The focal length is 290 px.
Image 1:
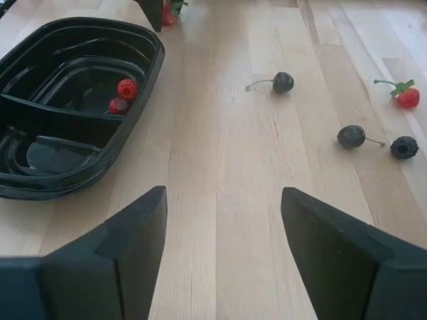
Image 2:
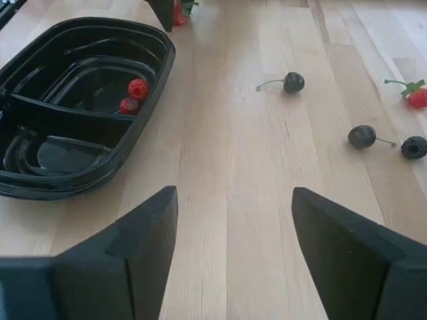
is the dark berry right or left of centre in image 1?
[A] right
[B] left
A
